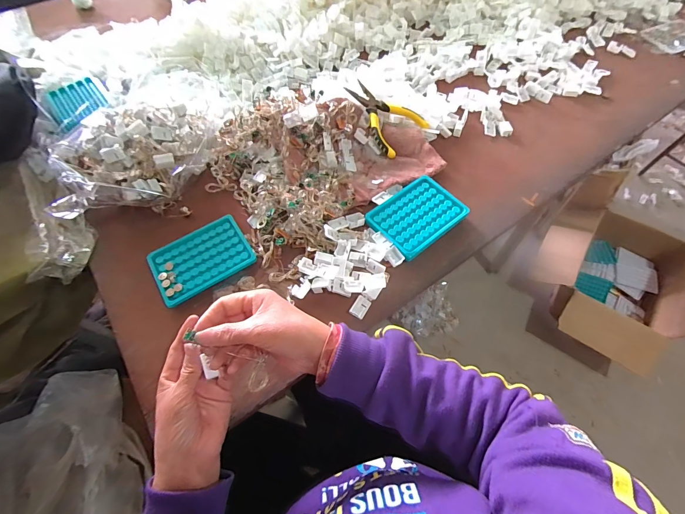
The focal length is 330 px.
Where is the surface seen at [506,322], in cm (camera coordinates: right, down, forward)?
(58.4, 23.2, 117.9)

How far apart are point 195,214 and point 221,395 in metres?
0.321

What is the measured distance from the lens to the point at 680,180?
4.853 ft

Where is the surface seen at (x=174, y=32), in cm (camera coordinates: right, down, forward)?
(-36.8, -49.0, 72.3)

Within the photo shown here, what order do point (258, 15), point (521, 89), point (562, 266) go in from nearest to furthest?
point (521, 89), point (258, 15), point (562, 266)

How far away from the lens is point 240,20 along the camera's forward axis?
0.754 m

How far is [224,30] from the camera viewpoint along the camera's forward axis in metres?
0.723

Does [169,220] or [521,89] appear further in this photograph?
[521,89]

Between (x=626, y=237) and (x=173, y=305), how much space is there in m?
1.511

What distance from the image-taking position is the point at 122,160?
516 mm

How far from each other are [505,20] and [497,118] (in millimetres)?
339

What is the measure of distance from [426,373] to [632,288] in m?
1.286

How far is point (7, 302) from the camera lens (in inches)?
16.86

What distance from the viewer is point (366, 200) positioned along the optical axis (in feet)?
1.745

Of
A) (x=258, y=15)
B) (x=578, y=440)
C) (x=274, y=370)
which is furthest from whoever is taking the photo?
(x=258, y=15)

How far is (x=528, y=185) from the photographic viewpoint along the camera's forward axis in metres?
0.542

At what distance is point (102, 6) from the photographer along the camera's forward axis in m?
1.019

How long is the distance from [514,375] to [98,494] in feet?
3.623

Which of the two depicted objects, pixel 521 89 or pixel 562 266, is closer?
pixel 521 89

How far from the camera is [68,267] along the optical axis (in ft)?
1.553

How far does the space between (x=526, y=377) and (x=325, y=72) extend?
1.090 metres

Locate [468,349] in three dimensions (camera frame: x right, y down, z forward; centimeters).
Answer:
(42.8, 31.5, 112.2)

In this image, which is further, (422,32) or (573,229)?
(573,229)
